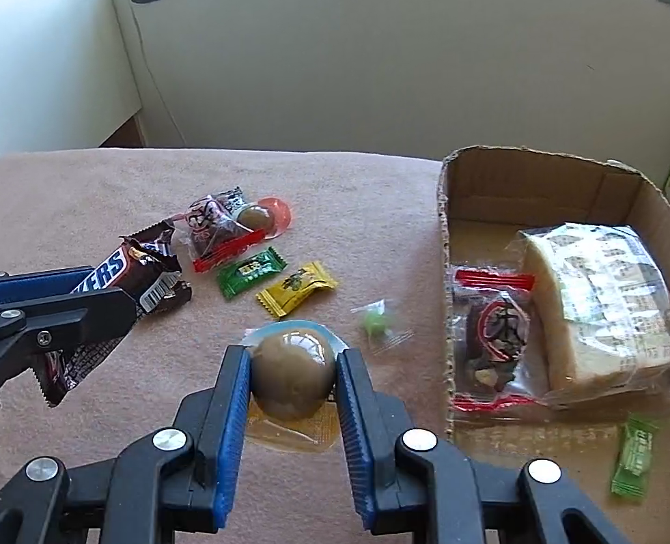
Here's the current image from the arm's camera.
What's the camera depth reading for the bread pack near (604, 301)?
(A) 10 centimetres (B) 20 centimetres (C) 40 centimetres (D) 83 centimetres
-> B
What's the camera depth reading for the smooth brown ball snack near (291, 381)?
(A) 11 centimetres (B) 21 centimetres
-> A
What's the camera depth reading for point (381, 484)?
(A) 15 centimetres (B) 64 centimetres (C) 7 centimetres (D) 31 centimetres
-> C
What's the camera depth reading for point (273, 114)?
(A) 157 centimetres (B) 77 centimetres
-> B
What's the camera depth reading for point (549, 209)?
(A) 9 centimetres (B) 5 centimetres (C) 16 centimetres (D) 29 centimetres
-> D
What's the camera depth reading for point (98, 208)?
(A) 301 centimetres (B) 35 centimetres (C) 147 centimetres (D) 71 centimetres
-> B
